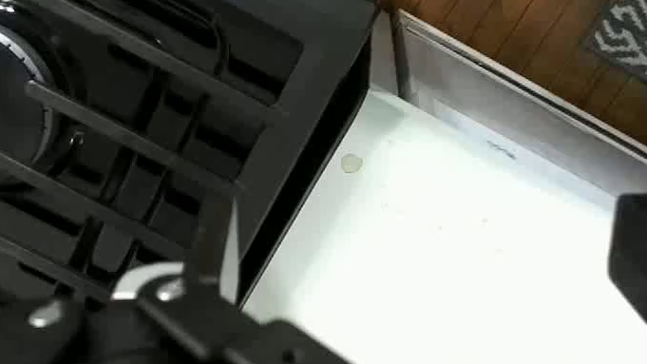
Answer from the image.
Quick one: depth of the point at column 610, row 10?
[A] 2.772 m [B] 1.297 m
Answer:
B
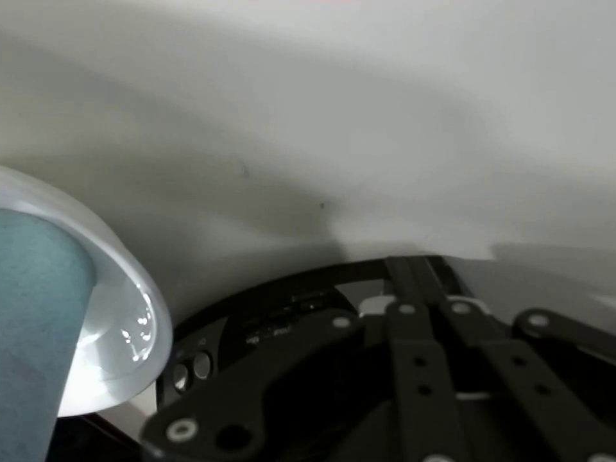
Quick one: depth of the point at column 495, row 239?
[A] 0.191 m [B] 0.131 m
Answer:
A
